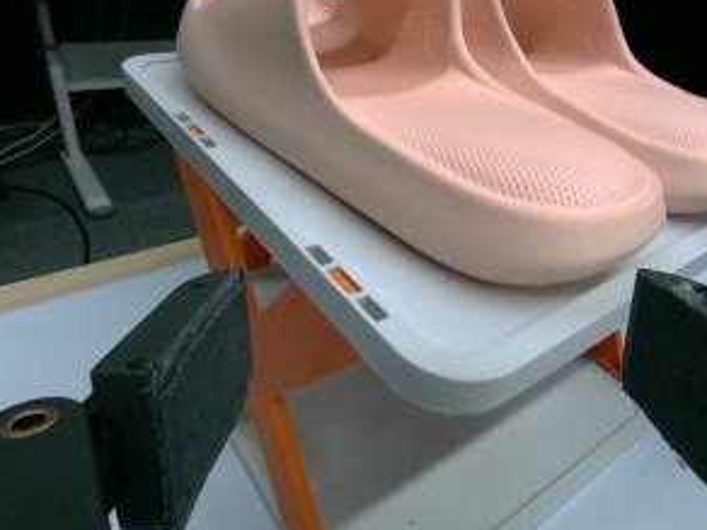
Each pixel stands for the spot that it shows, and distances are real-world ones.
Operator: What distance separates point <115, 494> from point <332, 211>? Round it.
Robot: 0.12 metres
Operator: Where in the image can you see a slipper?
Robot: <449, 143>
